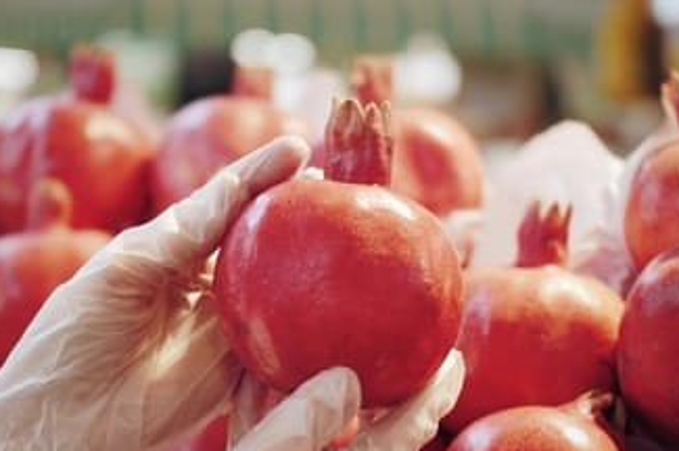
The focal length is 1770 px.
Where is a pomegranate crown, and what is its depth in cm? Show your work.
Location: (358, 143)
Opposite edges: (354, 99), (360, 182)
Apparent size = sqrt((360 - 354)^2 + (182 - 99)^2) = 83 px
Real size ≈ 2.8 cm
Distance = focal length * real size / apparent size = 1770 * 2.8 / 83 = 59.7 cm
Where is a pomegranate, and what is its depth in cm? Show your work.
Location: (341, 272)
Opposite edges: (339, 103), (364, 404)
Apparent size = sqrt((364 - 339)^2 + (404 - 103)^2) = 302 px
Real size ≈ 9.8 cm
Distance = focal length * real size / apparent size = 1770 * 9.8 / 302 = 57.4 cm
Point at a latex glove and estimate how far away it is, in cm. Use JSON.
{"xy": [118, 355], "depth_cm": 63.1}
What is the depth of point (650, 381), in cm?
63.0
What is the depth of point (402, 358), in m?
0.578
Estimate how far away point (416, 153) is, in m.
0.825
